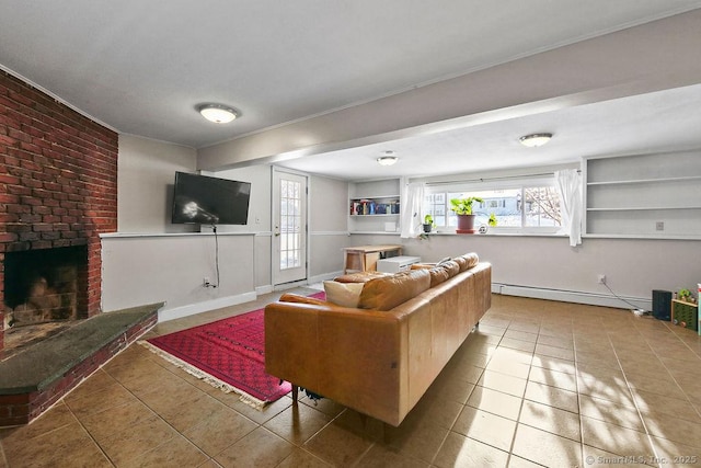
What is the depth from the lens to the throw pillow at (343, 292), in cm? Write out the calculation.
Edges: (323, 287), (362, 290)
True size across the line of sight ≈ 23.9 cm
Size in the image = √((362 - 323)² + (290 - 287)²) = 39 px
Focal length ≈ 300 px
Distance = focal length · true size / size in the image = 300 · 23.9 / 39 = 183.8 cm
